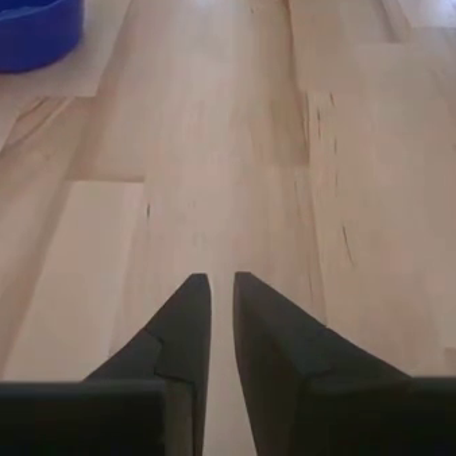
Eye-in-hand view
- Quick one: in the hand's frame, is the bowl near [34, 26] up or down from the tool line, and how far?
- 7.2 centimeters up.
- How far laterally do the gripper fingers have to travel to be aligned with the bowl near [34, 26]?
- 11.1 centimeters to the left.
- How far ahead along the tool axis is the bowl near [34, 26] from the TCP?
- 22.2 centimeters.
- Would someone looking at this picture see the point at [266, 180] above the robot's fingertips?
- Yes.
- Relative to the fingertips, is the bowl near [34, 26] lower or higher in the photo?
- Higher.
